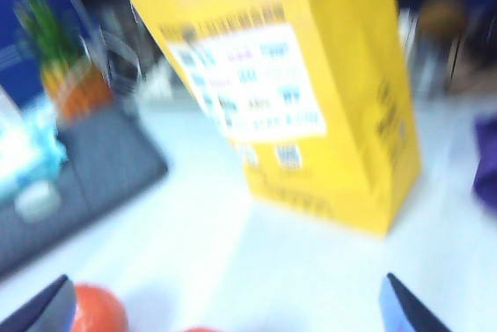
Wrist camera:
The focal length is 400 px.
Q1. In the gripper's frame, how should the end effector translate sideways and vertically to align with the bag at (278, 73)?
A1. 0.014 m right, 0.031 m down

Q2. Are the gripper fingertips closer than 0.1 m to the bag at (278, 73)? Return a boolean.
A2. false

